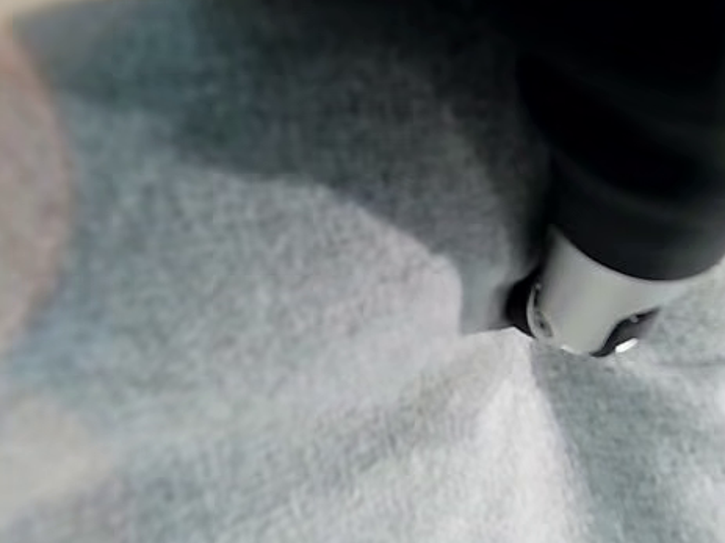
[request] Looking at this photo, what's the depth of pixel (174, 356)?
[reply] Approx. 2.5 inches.
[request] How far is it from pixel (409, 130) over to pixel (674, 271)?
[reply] Approx. 1.8 inches.
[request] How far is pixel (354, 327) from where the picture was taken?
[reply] Approx. 2.8 inches.
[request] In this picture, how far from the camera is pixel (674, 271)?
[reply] Approx. 2.8 inches.
